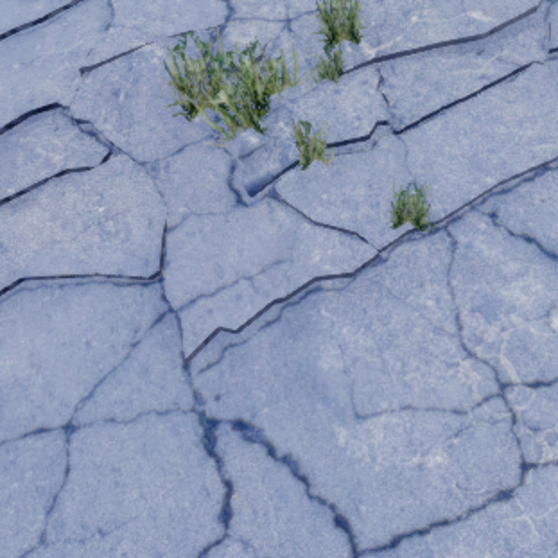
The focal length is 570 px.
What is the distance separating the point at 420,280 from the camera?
2690 millimetres

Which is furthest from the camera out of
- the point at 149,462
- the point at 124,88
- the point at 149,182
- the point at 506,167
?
the point at 124,88

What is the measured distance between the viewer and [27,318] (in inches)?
120

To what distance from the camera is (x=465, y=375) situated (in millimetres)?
2459

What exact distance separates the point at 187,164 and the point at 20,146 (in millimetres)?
1064

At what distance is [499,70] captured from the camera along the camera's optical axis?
311 centimetres

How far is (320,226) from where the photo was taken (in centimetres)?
293

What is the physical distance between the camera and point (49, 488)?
8.64 ft

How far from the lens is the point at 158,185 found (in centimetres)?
326

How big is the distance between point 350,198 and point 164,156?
1153 mm

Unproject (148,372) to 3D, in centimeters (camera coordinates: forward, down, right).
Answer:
(277, 41, -58)

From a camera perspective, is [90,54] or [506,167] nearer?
[506,167]

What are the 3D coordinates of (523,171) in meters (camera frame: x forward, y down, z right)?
(2.79, -0.56, 1.26)

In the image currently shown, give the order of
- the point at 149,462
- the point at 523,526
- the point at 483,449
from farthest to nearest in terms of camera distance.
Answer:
the point at 149,462
the point at 483,449
the point at 523,526

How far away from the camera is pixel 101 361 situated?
2846 mm

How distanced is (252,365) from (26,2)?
3.36 meters

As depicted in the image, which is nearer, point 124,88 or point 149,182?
point 149,182

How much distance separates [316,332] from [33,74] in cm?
264

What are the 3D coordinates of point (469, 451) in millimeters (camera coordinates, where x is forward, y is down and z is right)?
(2330, 680, 774)

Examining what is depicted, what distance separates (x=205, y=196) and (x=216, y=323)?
803mm

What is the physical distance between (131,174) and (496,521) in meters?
2.47

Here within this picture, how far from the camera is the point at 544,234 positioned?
2.66 m

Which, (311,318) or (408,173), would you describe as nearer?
(311,318)
